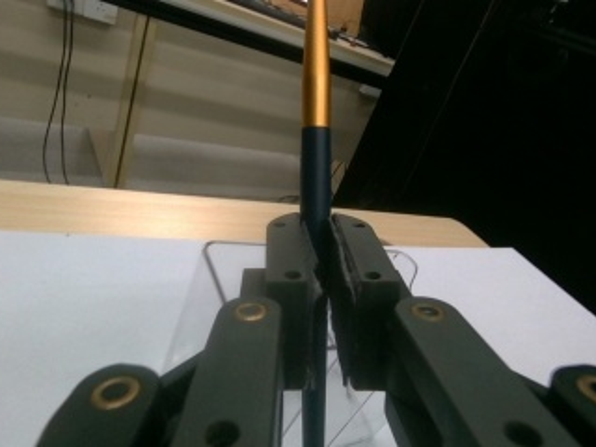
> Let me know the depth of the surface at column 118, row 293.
It's about 26 cm away.
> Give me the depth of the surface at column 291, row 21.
Depth: 154 cm.
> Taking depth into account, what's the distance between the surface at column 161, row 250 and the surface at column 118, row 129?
approx 122 cm
